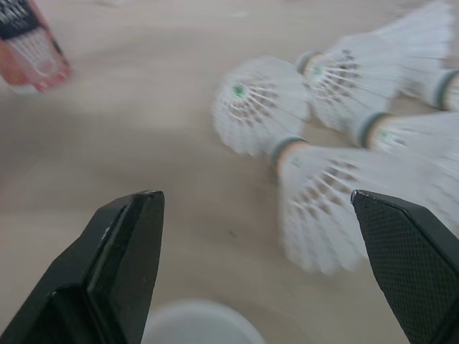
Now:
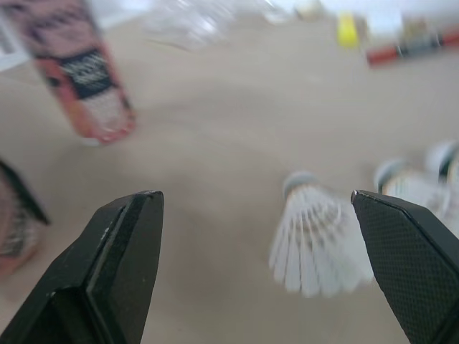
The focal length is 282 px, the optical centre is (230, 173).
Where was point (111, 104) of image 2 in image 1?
[42, 46]
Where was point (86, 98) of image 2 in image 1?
[13, 38]
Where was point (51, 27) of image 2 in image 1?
out of view
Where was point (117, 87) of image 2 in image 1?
[45, 28]
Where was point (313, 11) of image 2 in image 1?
out of view
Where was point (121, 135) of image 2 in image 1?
[58, 81]
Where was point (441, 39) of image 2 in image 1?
out of view
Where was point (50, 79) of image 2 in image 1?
out of view
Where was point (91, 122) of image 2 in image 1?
[23, 66]
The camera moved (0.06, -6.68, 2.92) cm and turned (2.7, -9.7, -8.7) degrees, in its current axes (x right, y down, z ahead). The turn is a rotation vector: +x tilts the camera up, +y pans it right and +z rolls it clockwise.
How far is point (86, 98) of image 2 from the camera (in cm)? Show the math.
Same point in image 1: (13, 38)
Lens distortion: small
Without the rotation = (13, 38) rotated by (-2.7, 9.7, 8.7) degrees = (103, 42)
Shift in y = 42 - 98 = -56 px
Pixels from centre = 42 - 173 = -131 px
Depth = (focal length * move down - pixels from centre * move ahead) / shift = (282 * (-6.68) - (-131) * 2.92) / (-56) = (-1883.76 - (-382.52)) / (-56) = -1501.24 / (-56) = 26.8 cm
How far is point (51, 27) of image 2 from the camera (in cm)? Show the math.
Same point in image 1: out of view, so can't triangulate
Estimated depth ~ 22.2 cm
